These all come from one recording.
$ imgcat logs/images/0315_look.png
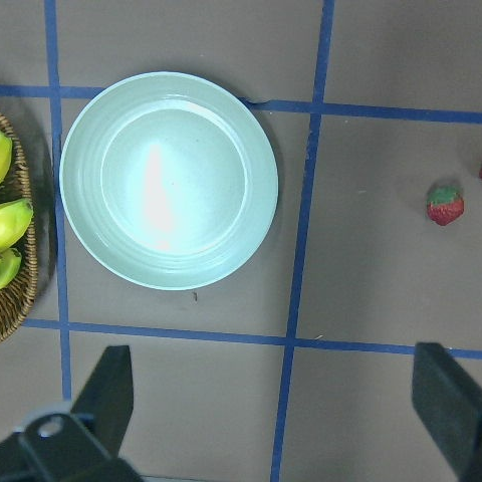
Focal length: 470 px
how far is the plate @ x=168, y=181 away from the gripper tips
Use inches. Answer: Approx. 12.1 in
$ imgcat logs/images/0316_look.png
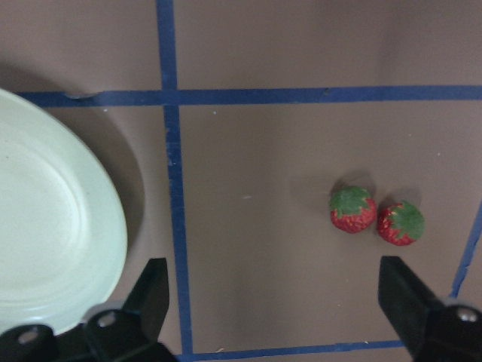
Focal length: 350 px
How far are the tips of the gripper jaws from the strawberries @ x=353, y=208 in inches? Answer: Approx. 3.9 in
